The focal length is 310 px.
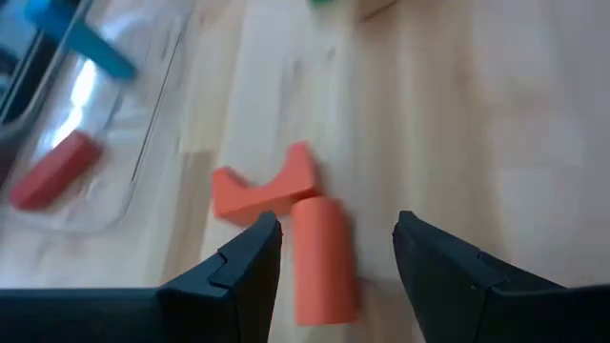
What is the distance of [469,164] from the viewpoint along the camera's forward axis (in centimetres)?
17.1

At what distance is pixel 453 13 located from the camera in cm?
21.0

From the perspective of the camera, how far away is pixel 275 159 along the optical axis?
209mm

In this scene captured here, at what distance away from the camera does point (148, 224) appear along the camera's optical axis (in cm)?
22.0

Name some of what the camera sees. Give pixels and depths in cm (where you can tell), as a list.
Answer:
- pale wooden counter (457,114): 18.4 cm
- orange arch-shaped block (267,186): 17.0 cm
- red bar block (52,171): 24.6 cm
- clear plastic rectangular bin (105,143)
- blue bar block (81,38): 23.9 cm
- orange cylinder block (324,257): 15.2 cm

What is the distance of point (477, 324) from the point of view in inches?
2.41

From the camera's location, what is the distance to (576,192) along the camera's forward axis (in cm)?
15.2

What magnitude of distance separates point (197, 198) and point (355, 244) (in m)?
0.11

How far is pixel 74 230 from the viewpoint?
238mm

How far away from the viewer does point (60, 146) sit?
0.826 ft

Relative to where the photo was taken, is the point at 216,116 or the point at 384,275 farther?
the point at 216,116

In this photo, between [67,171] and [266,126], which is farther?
[67,171]

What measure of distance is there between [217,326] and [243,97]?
8.19 inches

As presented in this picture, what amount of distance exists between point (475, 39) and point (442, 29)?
23 mm

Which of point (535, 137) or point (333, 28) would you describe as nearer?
point (535, 137)

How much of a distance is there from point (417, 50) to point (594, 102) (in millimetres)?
101

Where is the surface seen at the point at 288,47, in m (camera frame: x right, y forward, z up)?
(-0.016, 0.243, 0.101)

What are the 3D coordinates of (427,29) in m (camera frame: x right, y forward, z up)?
(0.083, 0.212, 0.101)
